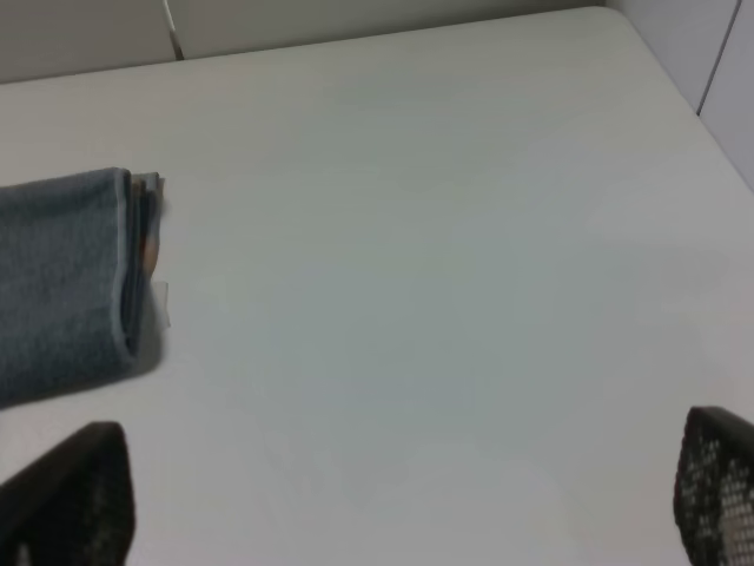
Laterally, the towel at x=74, y=230 lies away from the gripper tips by 20.0 centimeters to the left.
Moving straight along its axis, the tool tip reaches the level of the towel at x=74, y=230 after 38.0 centimeters.
